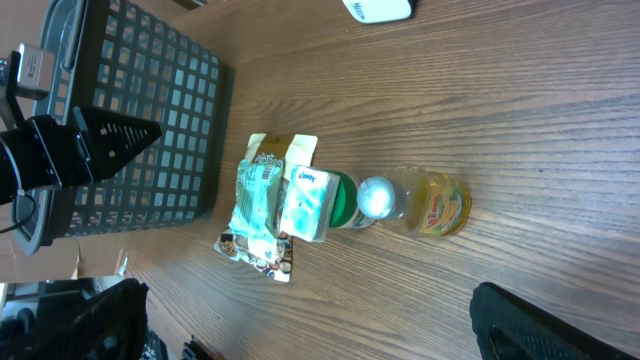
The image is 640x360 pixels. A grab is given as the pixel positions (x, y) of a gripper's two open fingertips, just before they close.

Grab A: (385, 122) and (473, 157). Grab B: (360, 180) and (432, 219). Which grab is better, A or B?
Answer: B

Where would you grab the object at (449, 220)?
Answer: [[392, 250], [417, 147]]

